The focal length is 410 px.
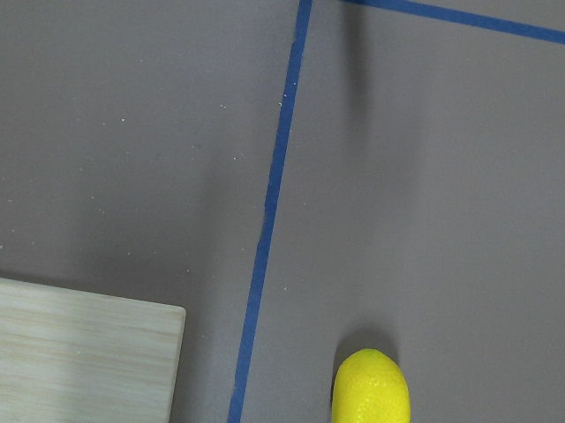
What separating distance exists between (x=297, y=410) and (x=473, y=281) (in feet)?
0.565

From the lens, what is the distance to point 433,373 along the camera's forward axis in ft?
1.056

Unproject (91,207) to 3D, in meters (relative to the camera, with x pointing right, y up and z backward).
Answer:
(-0.149, 0.002, -0.316)

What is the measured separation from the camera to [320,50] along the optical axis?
1.055 feet

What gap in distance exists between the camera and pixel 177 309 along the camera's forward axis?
0.304 meters

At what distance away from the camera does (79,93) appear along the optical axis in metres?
0.316

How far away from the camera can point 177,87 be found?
31.8 cm

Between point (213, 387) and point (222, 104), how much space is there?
0.723ft

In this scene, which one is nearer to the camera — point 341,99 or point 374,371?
point 374,371

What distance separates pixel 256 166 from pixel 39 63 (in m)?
0.186

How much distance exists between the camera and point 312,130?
1.053ft

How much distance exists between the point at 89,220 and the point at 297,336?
0.607ft

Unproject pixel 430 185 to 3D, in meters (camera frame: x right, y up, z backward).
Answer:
(0.116, 0.020, -0.324)

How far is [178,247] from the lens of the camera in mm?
317

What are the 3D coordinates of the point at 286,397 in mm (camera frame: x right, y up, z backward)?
(2, -147, -318)

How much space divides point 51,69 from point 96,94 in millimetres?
40

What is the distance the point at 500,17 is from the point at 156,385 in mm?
392

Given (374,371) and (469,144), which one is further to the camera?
(469,144)

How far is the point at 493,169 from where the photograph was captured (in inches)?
12.80

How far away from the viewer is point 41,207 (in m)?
0.315

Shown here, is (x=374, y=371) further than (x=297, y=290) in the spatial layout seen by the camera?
No
